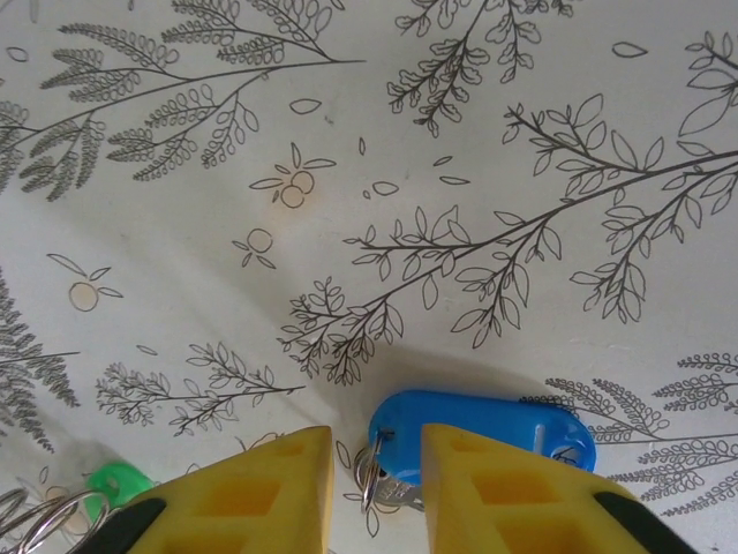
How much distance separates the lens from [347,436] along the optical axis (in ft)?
0.355

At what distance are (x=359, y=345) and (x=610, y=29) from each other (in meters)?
0.078

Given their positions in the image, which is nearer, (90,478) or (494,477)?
(494,477)

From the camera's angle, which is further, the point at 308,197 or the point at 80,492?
the point at 80,492

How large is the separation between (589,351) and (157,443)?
111mm

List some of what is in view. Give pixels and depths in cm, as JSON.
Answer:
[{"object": "green key", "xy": [117, 480], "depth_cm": 12.5}, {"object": "blue key", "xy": [495, 425], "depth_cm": 9.7}]

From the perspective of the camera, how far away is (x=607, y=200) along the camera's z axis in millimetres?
85

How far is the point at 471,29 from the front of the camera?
0.274ft

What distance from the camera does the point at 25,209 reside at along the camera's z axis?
4.41 inches

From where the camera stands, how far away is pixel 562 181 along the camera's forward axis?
3.39 inches

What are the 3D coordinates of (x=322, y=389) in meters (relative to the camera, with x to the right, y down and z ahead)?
(-0.012, 0.027, 0.107)

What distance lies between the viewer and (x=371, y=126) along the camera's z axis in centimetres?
9.1

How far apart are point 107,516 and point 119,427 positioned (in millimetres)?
29

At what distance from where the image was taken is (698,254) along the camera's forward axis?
0.084 metres

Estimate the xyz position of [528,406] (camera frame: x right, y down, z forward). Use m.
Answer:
(0.034, 0.028, 0.096)

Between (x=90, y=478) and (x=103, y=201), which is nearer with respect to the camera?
(x=103, y=201)

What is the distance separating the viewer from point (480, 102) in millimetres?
86

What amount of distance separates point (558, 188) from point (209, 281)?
0.259 ft
